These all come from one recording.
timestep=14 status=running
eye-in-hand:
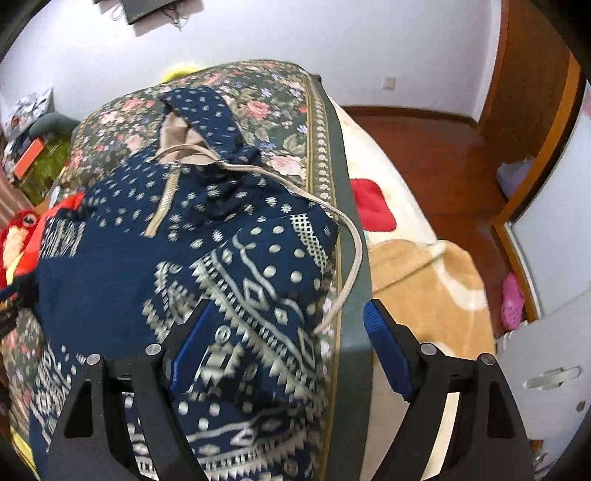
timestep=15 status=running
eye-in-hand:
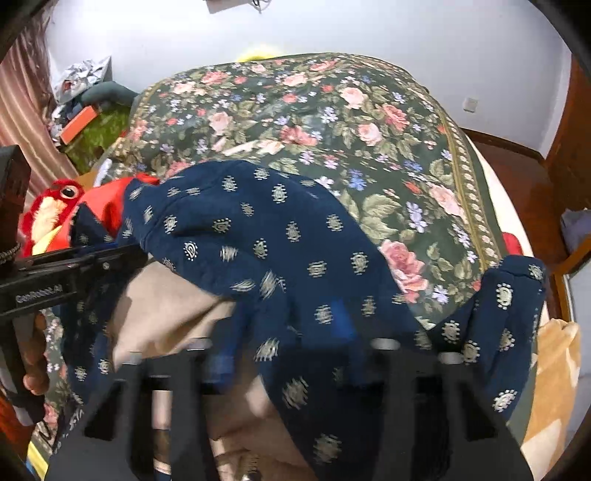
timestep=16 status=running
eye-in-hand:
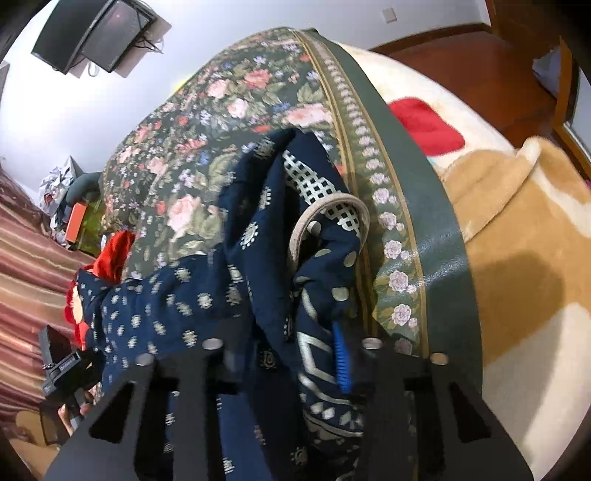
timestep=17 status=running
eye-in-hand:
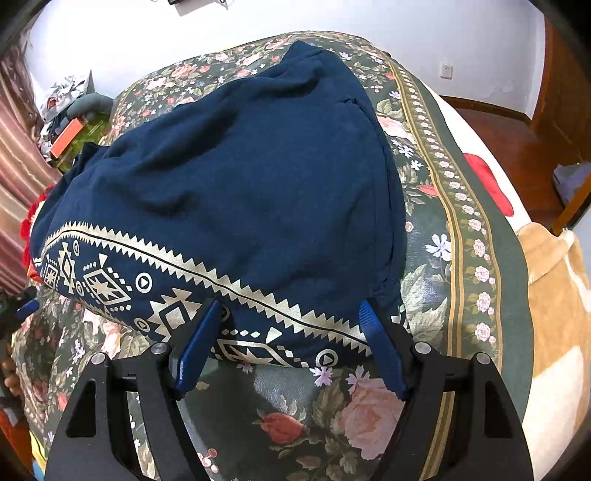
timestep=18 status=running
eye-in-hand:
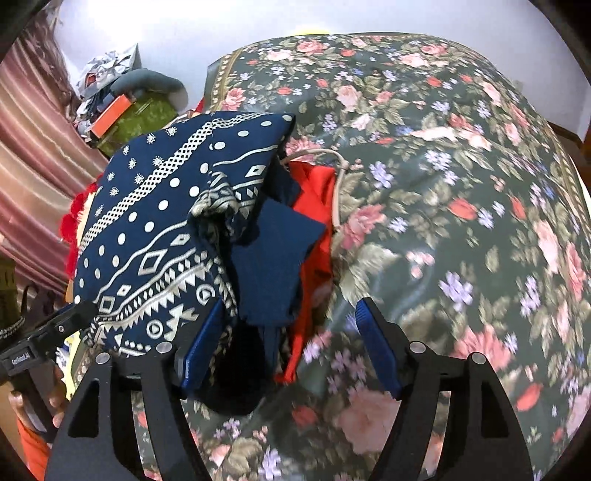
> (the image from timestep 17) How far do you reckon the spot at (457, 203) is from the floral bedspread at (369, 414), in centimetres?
Roughly 15.5 centimeters in a straight line.
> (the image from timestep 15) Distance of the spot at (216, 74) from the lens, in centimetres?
Close to 42.1 centimeters.
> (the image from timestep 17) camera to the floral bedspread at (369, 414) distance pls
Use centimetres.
It's about 8.6 centimeters away.
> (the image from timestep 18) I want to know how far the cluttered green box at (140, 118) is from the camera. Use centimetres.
I'd estimate 102.9 centimeters.
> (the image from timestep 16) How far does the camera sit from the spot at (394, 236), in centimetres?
The camera is 11.6 centimeters from the spot at (394, 236).
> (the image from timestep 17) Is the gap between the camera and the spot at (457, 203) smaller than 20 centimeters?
Yes.
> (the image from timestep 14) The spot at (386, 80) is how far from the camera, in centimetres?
Approximately 108.2 centimeters.
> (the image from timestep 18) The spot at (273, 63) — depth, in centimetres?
About 30.0 centimeters.
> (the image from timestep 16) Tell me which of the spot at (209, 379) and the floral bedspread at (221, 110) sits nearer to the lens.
The spot at (209, 379), it seems.
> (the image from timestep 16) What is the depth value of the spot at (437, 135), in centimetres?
The depth is 15.6 centimeters.
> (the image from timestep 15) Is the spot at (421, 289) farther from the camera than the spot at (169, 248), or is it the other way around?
The farther one is the spot at (421, 289).
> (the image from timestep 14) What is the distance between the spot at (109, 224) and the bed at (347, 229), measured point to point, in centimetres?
Around 28.1 centimeters.
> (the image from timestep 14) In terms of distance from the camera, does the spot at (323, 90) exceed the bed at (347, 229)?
Yes.
